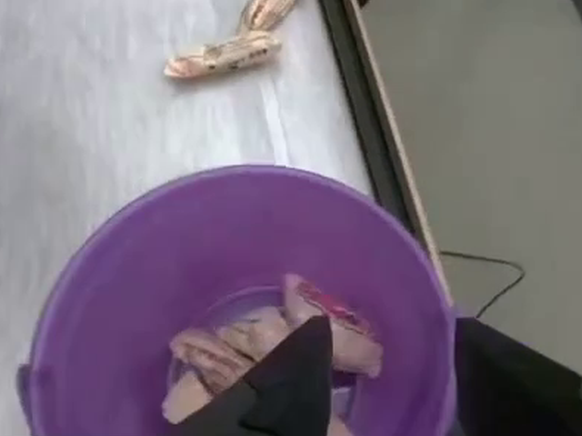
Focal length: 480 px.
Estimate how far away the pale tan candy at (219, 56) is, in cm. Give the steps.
Physical span ≈ 8.3 cm
Endpoints: (163, 71), (279, 41)
Span in the image = √((279 − 163)² + (71 − 41)²) = 120 px
Depth = focal length × physical span / span in the image = 480 × 8.3 / 120 = 33.2 cm
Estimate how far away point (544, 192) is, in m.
1.361
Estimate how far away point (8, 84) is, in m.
0.322
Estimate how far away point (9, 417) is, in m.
0.253
